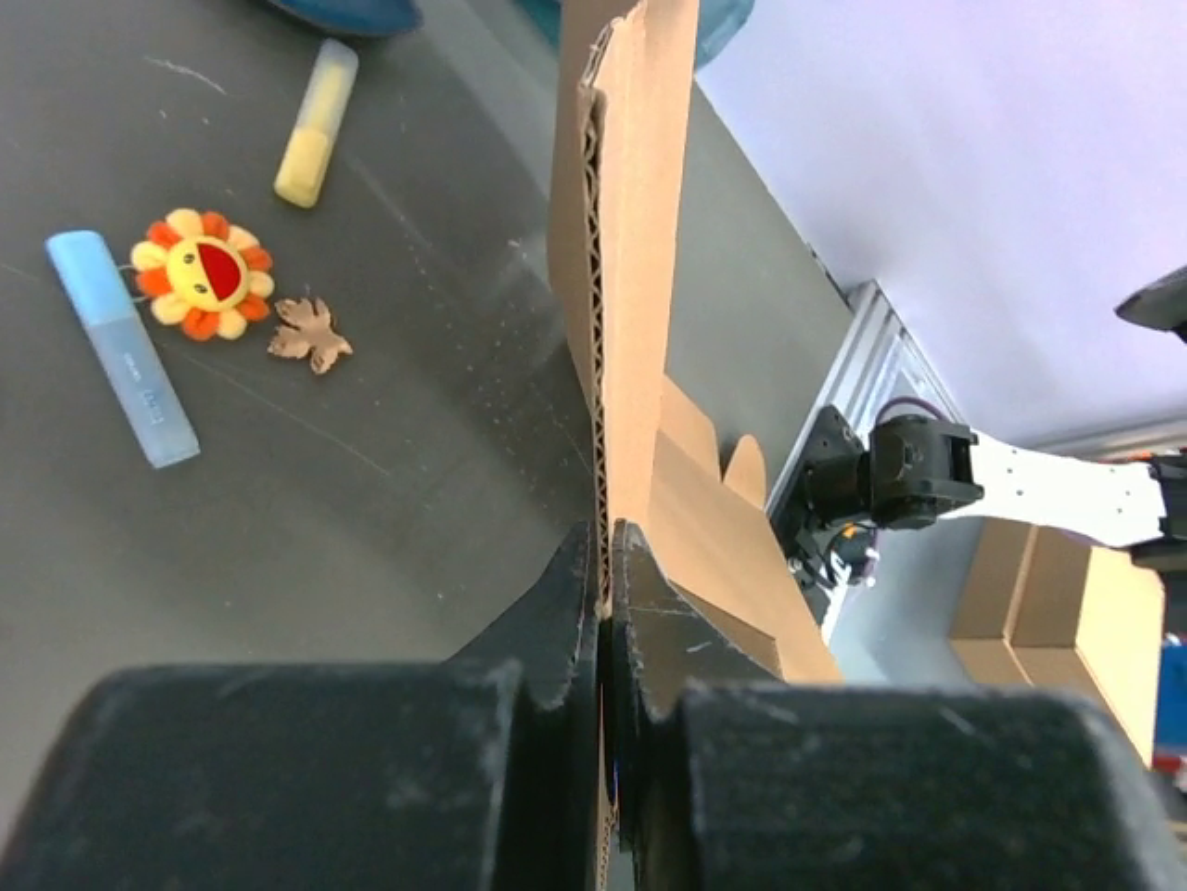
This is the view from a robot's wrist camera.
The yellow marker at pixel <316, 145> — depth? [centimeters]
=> 43.0
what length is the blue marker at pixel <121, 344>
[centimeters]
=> 11.9
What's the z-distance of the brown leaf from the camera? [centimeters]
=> 41.5
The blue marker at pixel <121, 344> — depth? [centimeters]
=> 34.3
